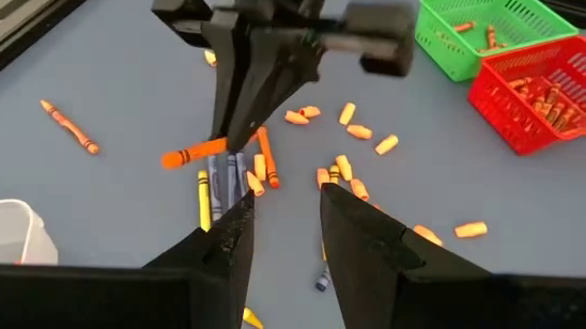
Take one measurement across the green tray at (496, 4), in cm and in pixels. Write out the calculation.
Real span ≈ 15.4 cm
Opposite edges: (422, 47), (535, 0)
Span in the image = sqrt((535 - 422)^2 + (47 - 0)^2) = 122 px
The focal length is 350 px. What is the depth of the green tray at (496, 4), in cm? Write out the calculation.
Depth = focal length * real span / span in the image = 350 * 15.4 / 122 = 44.2 cm
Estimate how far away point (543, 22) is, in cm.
43.1
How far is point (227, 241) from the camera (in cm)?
6.7
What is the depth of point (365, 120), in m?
0.386
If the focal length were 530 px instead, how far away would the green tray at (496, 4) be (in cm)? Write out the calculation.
Depth = focal length * real span / span in the image = 530 * 15.4 / 122 = 66.9 cm
